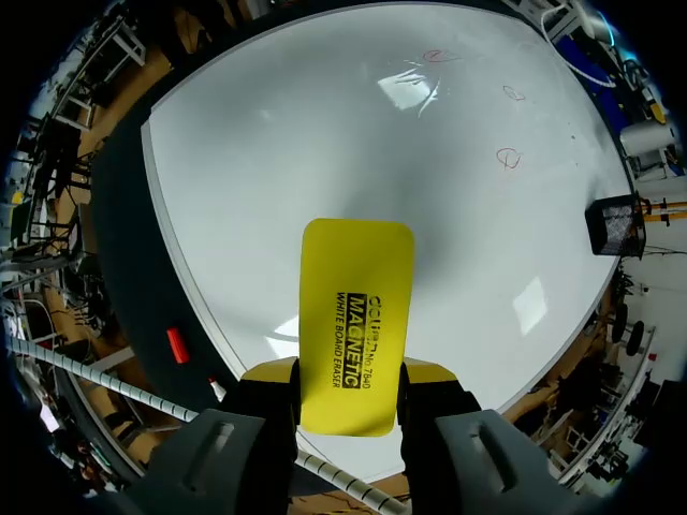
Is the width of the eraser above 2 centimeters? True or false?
True.
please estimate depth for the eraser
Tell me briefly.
8.7 centimeters from the camera.
